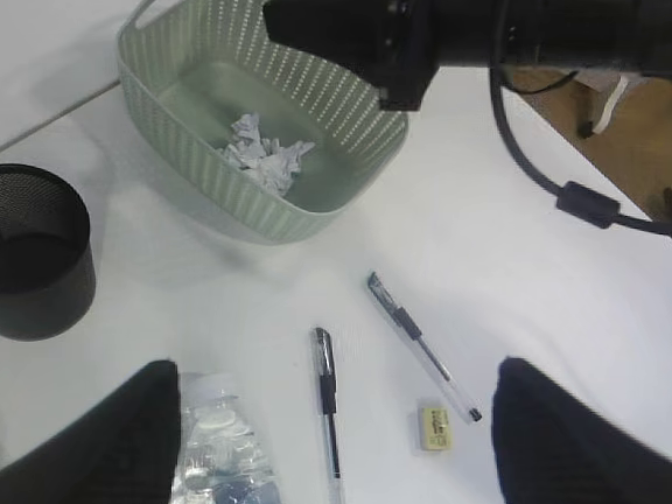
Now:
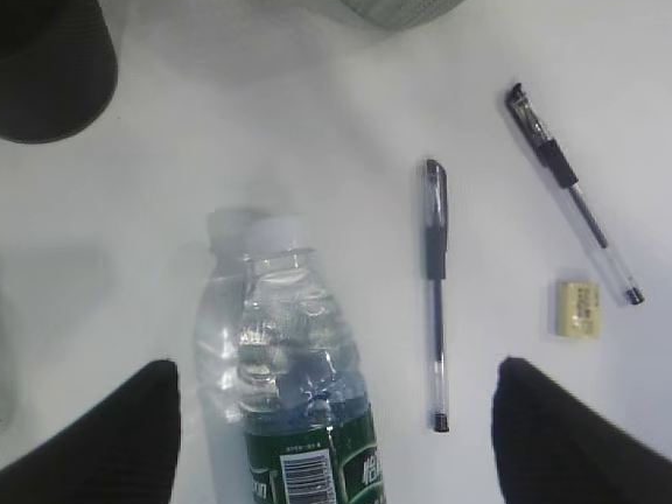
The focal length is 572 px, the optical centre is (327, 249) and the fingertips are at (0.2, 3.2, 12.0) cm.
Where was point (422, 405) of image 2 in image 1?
out of view
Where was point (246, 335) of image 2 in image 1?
[190, 466]
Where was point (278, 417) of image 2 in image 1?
out of view
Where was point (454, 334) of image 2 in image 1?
[346, 456]
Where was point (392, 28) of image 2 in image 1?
[285, 243]
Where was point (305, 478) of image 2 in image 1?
out of view
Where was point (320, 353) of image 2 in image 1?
[246, 478]
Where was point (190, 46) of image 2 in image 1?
[148, 264]
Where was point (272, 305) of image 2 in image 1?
[208, 443]
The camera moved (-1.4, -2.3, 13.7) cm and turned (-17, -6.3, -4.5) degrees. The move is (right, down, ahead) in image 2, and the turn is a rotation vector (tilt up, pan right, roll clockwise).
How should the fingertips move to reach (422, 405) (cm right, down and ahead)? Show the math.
Match in image 1: out of view, so can't triangulate
Estimated depth ≈ 31.6 cm
Right of the camera = (x − centre x) × depth ÷ focal length = (422 − 327) × 31.6 ÷ 572 = 5.2 cm
Down from the camera = (y − centre y) × depth ÷ focal length = (405 − 249) × 31.6 ÷ 572 = 8.6 cm
Offset = (right, down, depth) − fingertips = (5.2, 8.6, 31.6) − (0.2, 3.2, 12.0) = (5.0, 5.4, 19.6) cm
Between the fingers? no
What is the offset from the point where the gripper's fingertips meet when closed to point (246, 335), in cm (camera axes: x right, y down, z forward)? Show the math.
Match in image 1: (190, 466)
Lens distortion: small
Without the rotation = (190, 466) rotated by (17, 6.3, 4.5) degrees = (253, 276)
Shift in y = 276 − 335 = -59 px
Pixels from centre = 276 − 249 = 27 px
Depth = (focal length × move down − pixels from centre × move ahead) ÷ shift = (572 × (-2.3) − 27 × 13.7) ÷ (-59) = (-1315.6 − 369.9) ÷ (-59) = -1685.5 ÷ (-59) = 28.6 cm
Right of the camera = (x − centre x) × depth ÷ focal length = (246 − 327) × 28.6 ÷ 572 = -4.0 cm
Down from the camera = (y − centre y) × depth ÷ focal length = (335 − 249) × 28.6 ÷ 572 = 4.3 cm
Offset = (right, down, depth) − fingertips = (-4.0, 4.3, 28.6) − (0.2, 3.2, 12.0) = (-4.2, 1.1, 16.6) cm
Between the fingers? no
